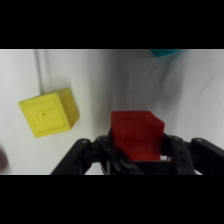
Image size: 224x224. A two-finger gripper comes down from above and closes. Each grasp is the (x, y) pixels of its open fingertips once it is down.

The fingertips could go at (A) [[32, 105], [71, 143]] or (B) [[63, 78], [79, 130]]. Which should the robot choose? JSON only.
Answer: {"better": "B", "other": "finger_hits_object"}

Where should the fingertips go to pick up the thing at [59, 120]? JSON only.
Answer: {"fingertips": [[54, 134], [72, 87]]}

